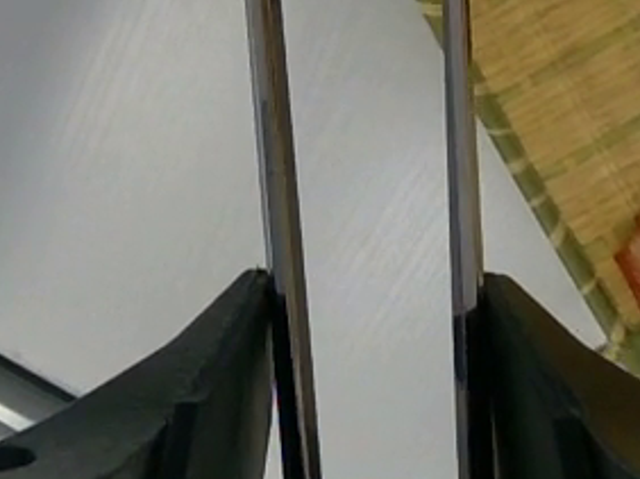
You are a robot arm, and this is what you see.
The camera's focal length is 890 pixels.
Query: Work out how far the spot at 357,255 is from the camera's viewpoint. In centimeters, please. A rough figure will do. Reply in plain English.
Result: Along the camera's viewing axis, the spot at 357,255 is 37 cm out.
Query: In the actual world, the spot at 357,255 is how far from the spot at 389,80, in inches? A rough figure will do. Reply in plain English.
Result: Straight-line distance, the spot at 357,255 to the spot at 389,80: 3 in.
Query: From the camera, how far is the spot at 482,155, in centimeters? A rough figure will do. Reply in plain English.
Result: The camera sees the spot at 482,155 at a depth of 34 cm.
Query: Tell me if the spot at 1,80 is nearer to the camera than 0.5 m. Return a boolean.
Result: true
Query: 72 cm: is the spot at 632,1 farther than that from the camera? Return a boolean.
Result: false
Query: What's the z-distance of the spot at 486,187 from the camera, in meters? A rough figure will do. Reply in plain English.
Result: The estimated depth of the spot at 486,187 from the camera is 0.35 m.
